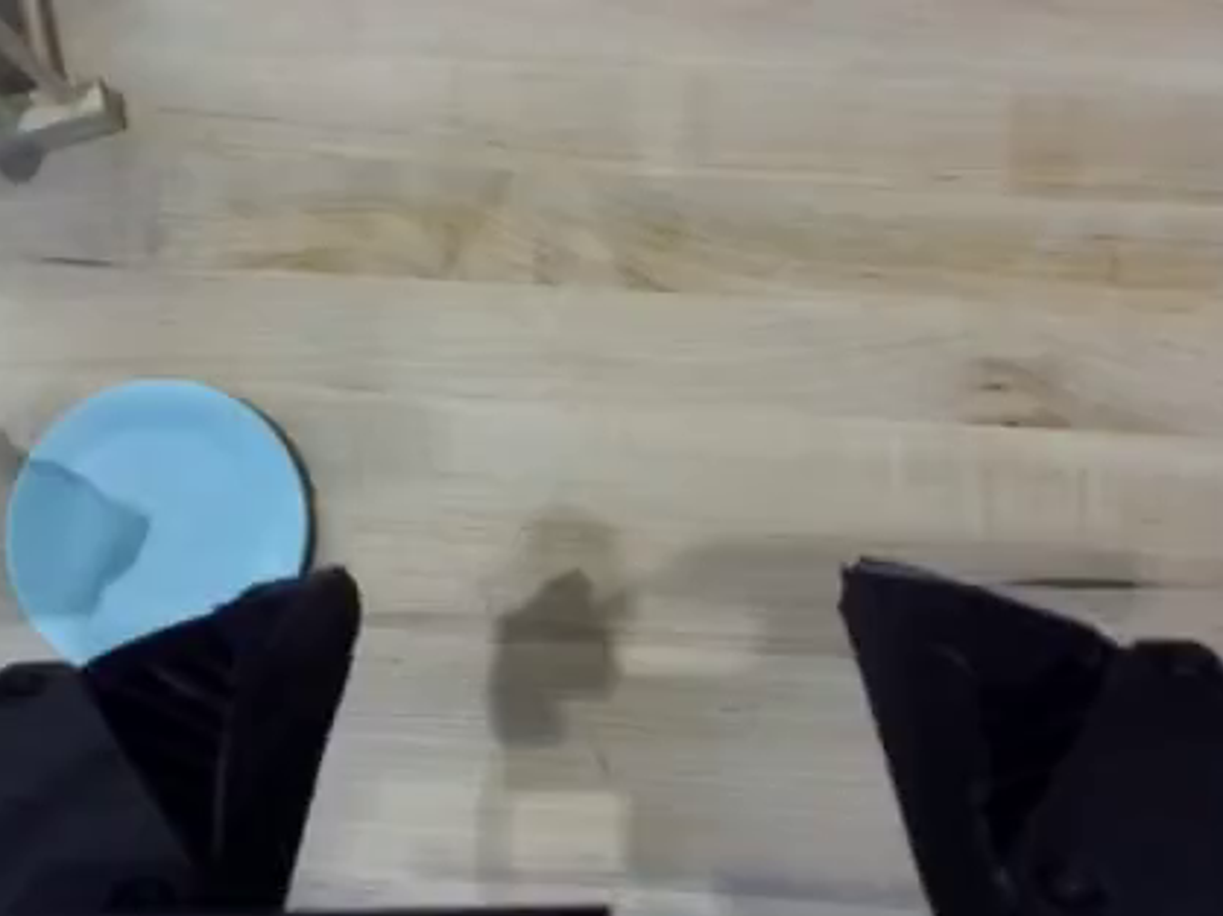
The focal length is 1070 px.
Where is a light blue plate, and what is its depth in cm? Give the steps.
Position in the image: (159, 507)
Endpoints: (5, 562), (291, 448)
Apparent size = √((291 - 5)² + (562 - 448)²) = 308 px
Actual size ≈ 11.7 cm
Depth = focal length · actual size / apparent size = 1070 · 11.7 / 308 = 40.6 cm
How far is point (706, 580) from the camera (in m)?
0.403
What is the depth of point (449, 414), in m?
0.413
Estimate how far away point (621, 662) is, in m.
0.401
